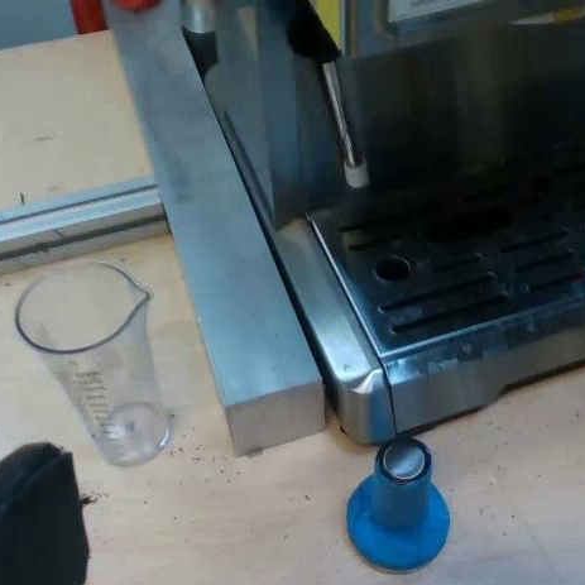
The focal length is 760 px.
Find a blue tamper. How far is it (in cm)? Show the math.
Pixel: (397, 516)
Endpoints: (346, 522), (440, 492)
Size in the image = √((440 − 346)² + (522 − 492)²) = 99 px
Physical size ≈ 4.8 cm
Depth = focal length × physical size / size in the image = 760 × 4.8 / 99 = 36.8 cm
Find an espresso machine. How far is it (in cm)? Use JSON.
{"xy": [518, 284], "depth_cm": 40.4}
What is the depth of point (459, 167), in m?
0.457
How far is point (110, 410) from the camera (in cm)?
35.8
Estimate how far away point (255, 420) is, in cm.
38.5
